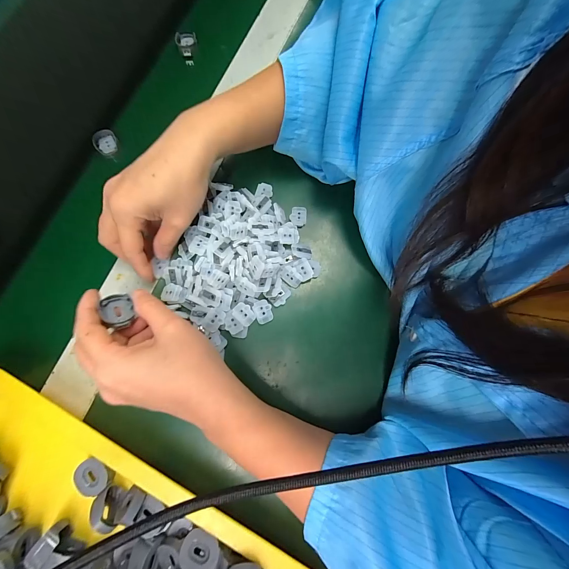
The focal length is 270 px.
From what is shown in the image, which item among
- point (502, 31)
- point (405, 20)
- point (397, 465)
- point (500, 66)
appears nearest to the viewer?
point (397, 465)

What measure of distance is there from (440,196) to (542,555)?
190mm

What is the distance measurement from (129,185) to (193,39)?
0.895 feet

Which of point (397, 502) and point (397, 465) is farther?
point (397, 502)

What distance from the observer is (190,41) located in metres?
0.343

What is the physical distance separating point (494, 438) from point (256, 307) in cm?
18.8

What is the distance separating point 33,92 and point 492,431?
103.5 centimetres

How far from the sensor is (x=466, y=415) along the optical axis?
18.2 cm

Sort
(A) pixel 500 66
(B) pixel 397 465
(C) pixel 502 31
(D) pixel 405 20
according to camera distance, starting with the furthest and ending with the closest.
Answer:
(D) pixel 405 20 → (C) pixel 502 31 → (A) pixel 500 66 → (B) pixel 397 465

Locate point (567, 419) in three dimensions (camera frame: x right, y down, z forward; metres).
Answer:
(0.135, 0.065, 0.136)

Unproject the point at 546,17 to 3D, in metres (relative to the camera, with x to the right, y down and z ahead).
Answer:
(0.123, -0.126, 0.134)

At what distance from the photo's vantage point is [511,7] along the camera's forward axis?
0.532 ft

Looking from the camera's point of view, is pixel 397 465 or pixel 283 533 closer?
pixel 397 465

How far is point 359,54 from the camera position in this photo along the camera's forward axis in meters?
0.212

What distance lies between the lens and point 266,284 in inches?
10.17

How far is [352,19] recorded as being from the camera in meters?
0.209

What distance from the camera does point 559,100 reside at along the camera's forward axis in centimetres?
13.8

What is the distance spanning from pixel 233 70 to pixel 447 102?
0.827ft

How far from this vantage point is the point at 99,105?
75.3 centimetres

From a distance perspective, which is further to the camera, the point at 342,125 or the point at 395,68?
the point at 342,125

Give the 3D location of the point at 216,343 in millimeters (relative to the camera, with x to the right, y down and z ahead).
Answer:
(-64, 55, 248)

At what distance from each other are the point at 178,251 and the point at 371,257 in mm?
192

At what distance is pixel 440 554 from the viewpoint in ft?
0.542
